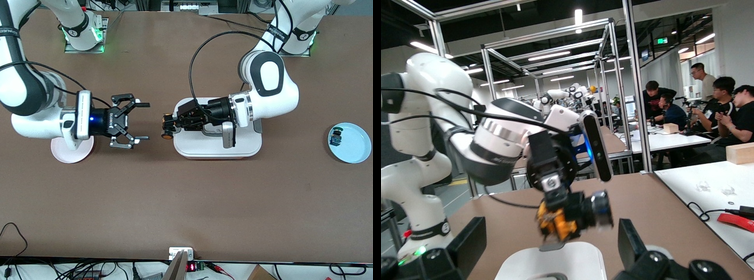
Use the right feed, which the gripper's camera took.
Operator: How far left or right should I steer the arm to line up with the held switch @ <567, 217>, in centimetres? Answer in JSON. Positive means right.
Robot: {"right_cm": 1.1}
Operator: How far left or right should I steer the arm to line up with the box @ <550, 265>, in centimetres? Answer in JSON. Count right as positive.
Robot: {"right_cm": -2.7}
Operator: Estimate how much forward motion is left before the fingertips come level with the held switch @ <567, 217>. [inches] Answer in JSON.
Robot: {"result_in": 5.5}
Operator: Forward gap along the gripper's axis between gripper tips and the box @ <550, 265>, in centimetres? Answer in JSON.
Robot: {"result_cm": 29.9}
